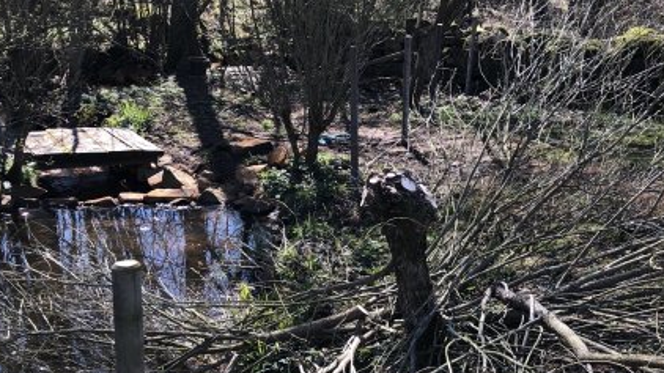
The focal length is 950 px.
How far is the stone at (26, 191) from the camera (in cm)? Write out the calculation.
Endpoints: (9, 190), (47, 195)
Real size ≈ 37.2 cm
Size in pixels = √((47 − 9)² + (195 − 190)²) = 38 px
Depth = focal length × real size / size in pixels = 950 × 37.2 / 38 = 930.0 cm
